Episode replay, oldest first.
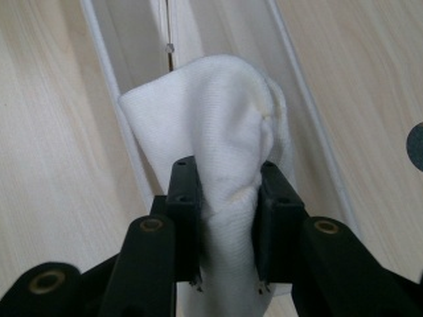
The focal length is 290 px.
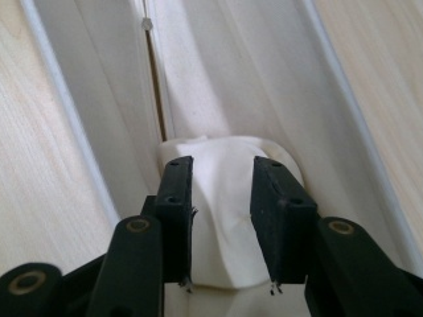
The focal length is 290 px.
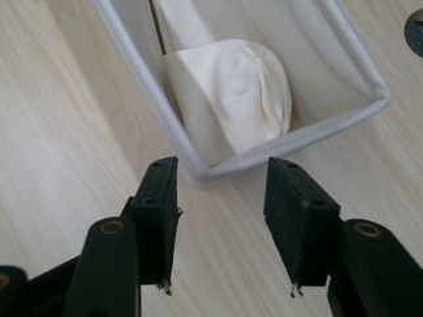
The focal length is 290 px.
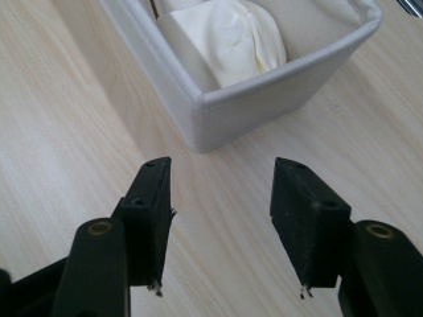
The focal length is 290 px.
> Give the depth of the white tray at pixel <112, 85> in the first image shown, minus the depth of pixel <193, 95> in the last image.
24 millimeters
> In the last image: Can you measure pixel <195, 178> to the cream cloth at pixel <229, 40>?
103 millimeters
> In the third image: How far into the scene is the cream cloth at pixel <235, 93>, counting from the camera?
186 millimeters
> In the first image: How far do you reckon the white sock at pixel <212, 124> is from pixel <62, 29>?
244 millimeters
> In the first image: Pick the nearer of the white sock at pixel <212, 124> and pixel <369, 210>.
the white sock at pixel <212, 124>
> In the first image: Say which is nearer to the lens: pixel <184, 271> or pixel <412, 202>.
pixel <184, 271>
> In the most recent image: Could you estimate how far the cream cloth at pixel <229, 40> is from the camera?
189 millimeters
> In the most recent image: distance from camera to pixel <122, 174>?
222 millimeters
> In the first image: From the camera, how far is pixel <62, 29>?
256 millimeters
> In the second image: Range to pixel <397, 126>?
220 millimeters
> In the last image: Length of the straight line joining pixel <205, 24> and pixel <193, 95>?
96 millimeters
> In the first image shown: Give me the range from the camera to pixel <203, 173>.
86 millimeters
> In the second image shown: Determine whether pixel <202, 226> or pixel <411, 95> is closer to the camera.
pixel <202, 226>
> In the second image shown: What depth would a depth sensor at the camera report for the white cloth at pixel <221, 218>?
154 millimeters
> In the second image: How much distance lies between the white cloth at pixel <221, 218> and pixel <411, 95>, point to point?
177 millimeters
